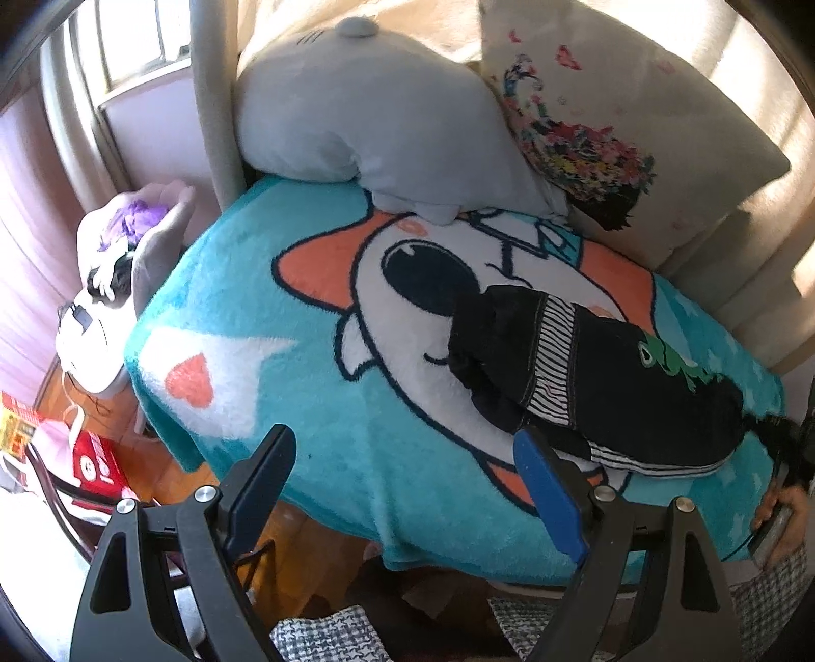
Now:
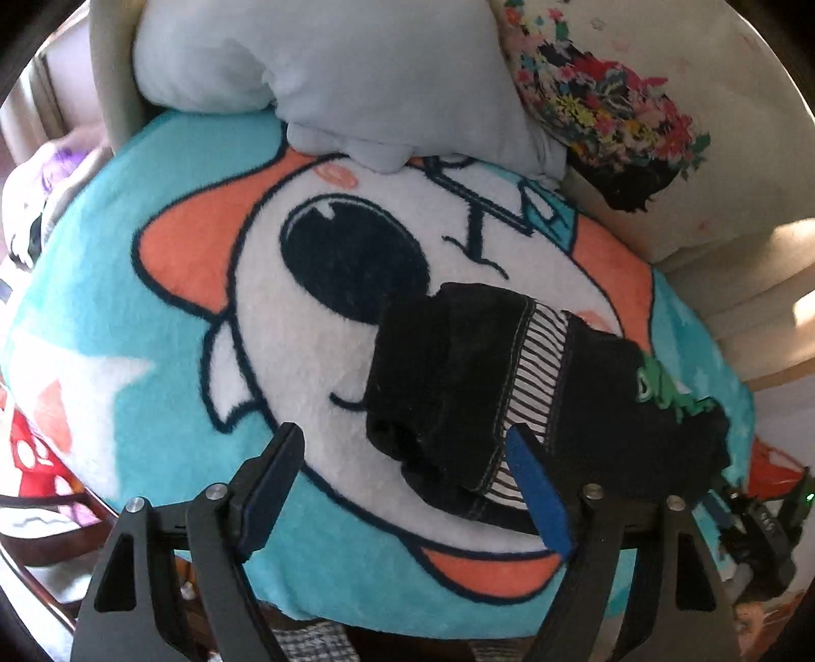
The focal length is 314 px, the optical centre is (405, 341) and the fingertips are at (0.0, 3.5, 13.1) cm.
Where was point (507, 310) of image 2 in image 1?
[528, 299]
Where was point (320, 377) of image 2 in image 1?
[416, 345]
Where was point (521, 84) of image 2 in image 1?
[525, 151]
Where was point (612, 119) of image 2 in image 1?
[586, 165]
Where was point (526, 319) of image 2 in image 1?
[542, 304]
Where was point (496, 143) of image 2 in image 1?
[514, 195]
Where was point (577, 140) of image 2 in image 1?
[568, 184]
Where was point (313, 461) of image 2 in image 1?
[412, 396]
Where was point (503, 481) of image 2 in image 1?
[538, 401]
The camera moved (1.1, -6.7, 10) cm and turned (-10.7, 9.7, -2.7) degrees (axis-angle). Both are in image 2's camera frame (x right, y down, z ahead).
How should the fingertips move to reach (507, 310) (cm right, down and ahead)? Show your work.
Same point in image 1: (528, 299)
Lens distortion: small
Without the rotation = (528, 299) rotated by (10.7, -9.7, 2.7) degrees = (477, 245)
Shift in y = 245 - 310 = -65 px
Pixels from centre = 245 - 341 = -96 px
Depth = (focal length * move down - pixels from centre * move ahead) / shift = (314 * (-6.7) - (-96) * 10) / (-65) = (-2103.8 - (-960)) / (-65) = -1143.8 / (-65) = 17.6 cm
Right of the camera ≈ 5.9 cm
Down from the camera ≈ -1.8 cm
Offset = (right, down, depth) - fingertips = (5.9, -1.8, 17.6) - (0.0, 3.5, 13.1) = (5.9, -5.3, 4.5) cm
Would the fingertips close on that exact spot? no
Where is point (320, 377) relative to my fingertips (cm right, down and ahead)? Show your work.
Same point in image 1: (416, 345)
Lens distortion: small
Without the rotation = (416, 345) rotated by (10.7, -9.7, 2.7) degrees = (363, 285)
Shift in y = 285 - 377 = -92 px
Pixels from centre = 285 - 341 = -56 px
Depth = (focal length * move down - pixels from centre * move ahead) / shift = (314 * (-6.7) - (-56) * 10) / (-92) = (-2103.8 - (-560)) / (-92) = -1543.8 / (-92) = 16.8 cm
Right of the camera = (x - centre x) * depth / focal length = (320 - 405) * 16.8 / 314 = -4.5 cm
Down from the camera = (y - centre y) * depth / focal length = (377 - 341) * 16.8 / 314 = 1.9 cm
Offset = (right, down, depth) - fingertips = (-4.5, 1.9, 16.8) - (0.0, 3.5, 13.1) = (-4.5, -1.6, 3.7) cm
Would the fingertips close on that exact spot? no
